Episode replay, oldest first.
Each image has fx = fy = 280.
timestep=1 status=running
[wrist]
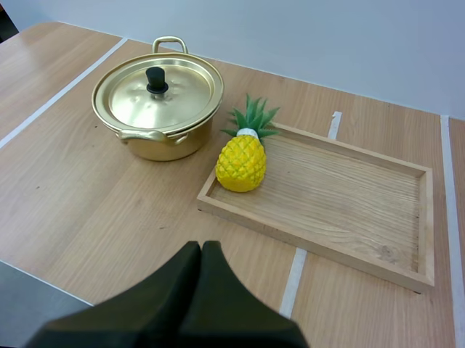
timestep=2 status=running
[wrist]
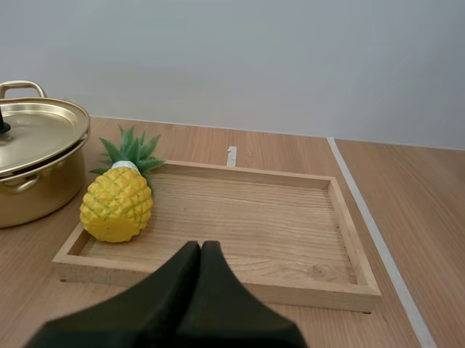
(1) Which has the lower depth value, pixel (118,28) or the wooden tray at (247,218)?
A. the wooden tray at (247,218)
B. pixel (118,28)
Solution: A
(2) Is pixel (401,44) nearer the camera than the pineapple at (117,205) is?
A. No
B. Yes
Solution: A
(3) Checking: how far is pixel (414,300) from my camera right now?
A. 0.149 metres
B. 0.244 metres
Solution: B
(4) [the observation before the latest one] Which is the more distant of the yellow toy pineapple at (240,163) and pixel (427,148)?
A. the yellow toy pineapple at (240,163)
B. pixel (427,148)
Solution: B
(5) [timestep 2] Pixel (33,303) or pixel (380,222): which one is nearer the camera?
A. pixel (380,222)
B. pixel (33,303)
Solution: B
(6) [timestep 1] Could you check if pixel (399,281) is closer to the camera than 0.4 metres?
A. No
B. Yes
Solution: B
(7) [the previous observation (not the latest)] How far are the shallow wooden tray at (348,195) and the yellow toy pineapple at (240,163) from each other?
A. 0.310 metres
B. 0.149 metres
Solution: B
